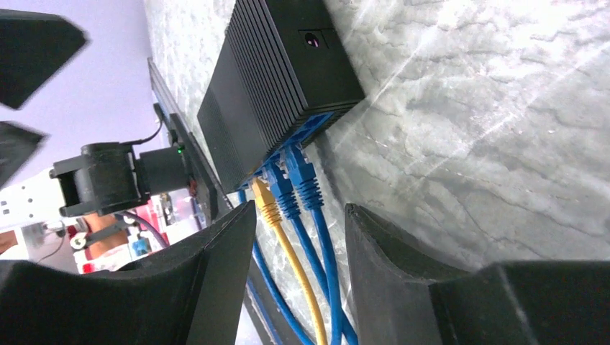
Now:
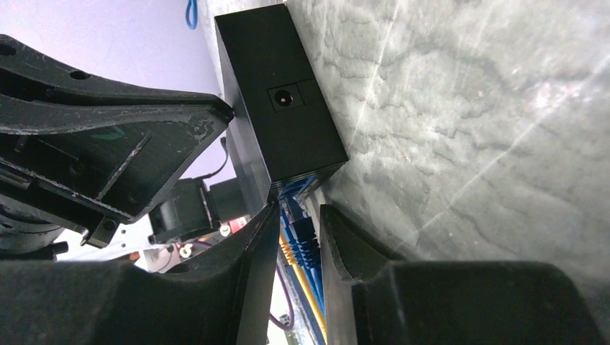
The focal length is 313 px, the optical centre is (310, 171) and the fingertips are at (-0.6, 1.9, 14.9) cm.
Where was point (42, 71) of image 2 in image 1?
out of view
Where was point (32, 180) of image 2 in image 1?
out of view
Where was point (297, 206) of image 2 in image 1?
[299, 153]
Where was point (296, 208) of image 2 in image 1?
[298, 154]
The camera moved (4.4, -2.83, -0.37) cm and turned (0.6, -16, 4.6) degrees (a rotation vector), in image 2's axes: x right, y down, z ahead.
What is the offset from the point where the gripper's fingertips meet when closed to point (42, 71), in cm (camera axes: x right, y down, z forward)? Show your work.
Same point in image 1: out of view, so can't triangulate
Depth by eye ≈ 15.1 cm
Right of the camera ≈ -13.1 cm
Down from the camera ≈ -4.9 cm
From the fingertips = (right, down, depth) − fingertips = (-13.1, -4.9, 15.1) − (-0.6, 1.9, 14.9) = (-12.5, -6.8, 0.2) cm
Between the fingers? no
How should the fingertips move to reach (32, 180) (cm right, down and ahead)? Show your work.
Same point in image 1: out of view, so can't triangulate
Depth by eye ≈ 14.8 cm
Right of the camera ≈ -13.3 cm
Down from the camera ≈ 0.4 cm
From the fingertips = (right, down, depth) − fingertips = (-13.3, 0.4, 14.8) − (-0.6, 1.9, 14.9) = (-12.7, -1.5, -0.1) cm
Between the fingers? no
